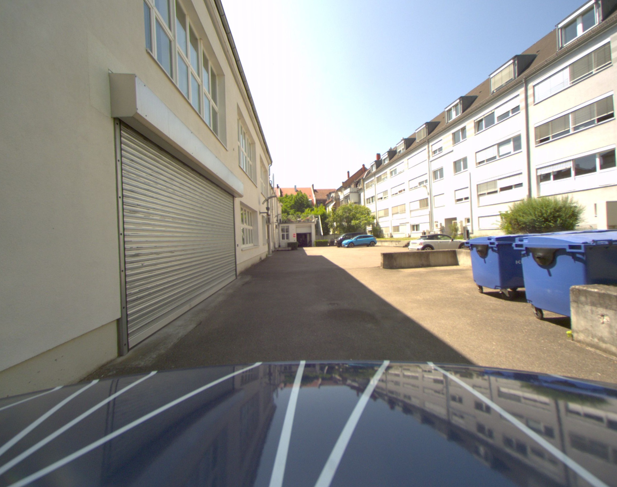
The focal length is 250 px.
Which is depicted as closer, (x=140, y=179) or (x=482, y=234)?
(x=140, y=179)

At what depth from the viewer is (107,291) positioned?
313 centimetres

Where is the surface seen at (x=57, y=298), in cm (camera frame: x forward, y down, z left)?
(248, 56, 255)

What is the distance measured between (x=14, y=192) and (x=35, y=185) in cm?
20

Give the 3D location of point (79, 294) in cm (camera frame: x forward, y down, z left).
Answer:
(274, 57, 256)

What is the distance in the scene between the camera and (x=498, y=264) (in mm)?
5079

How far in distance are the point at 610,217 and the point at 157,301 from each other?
51.9 ft

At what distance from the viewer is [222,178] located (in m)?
7.03

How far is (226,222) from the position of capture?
8590 mm

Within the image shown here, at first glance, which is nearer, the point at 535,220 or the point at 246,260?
the point at 246,260

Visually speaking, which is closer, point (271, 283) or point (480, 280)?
point (480, 280)

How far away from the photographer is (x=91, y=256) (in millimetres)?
2891

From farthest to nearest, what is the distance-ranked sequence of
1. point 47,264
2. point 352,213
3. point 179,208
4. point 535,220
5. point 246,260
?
point 352,213 > point 535,220 > point 246,260 > point 179,208 > point 47,264

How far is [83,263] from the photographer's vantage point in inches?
110

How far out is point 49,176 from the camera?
7.93 feet

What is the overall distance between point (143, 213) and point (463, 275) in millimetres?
9309

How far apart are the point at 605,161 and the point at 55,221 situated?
3011 centimetres

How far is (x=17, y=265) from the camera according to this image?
7.00ft

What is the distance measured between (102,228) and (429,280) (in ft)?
27.7

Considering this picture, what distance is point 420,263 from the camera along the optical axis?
10223 millimetres

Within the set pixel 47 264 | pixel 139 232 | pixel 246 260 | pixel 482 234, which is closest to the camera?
pixel 47 264

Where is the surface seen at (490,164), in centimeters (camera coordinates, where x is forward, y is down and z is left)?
(2209, -704, -1611)

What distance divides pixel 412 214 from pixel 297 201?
127 feet
